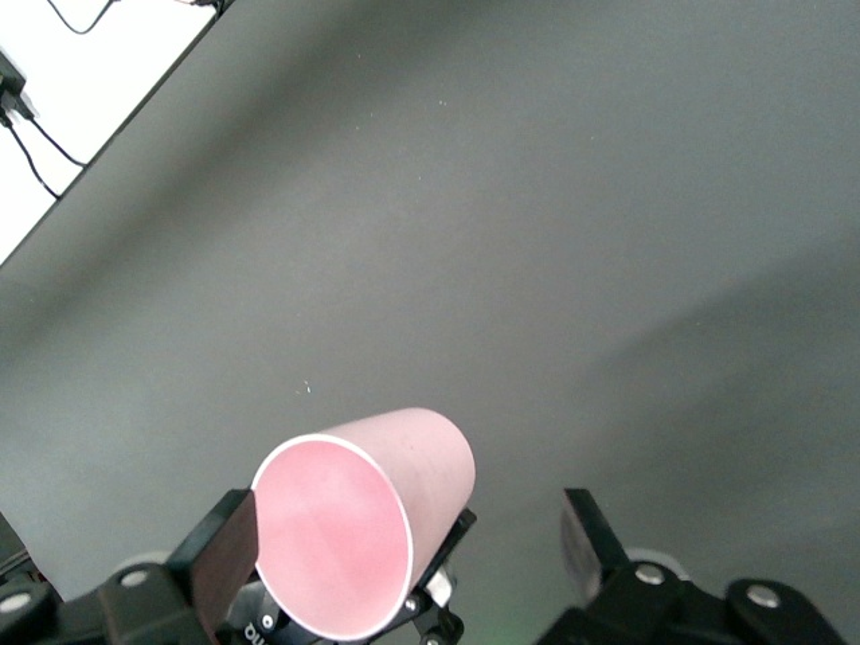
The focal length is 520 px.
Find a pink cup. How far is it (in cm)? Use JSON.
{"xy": [363, 497], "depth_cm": 22.4}
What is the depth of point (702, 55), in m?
0.47
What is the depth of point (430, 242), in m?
0.59
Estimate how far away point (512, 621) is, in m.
0.69
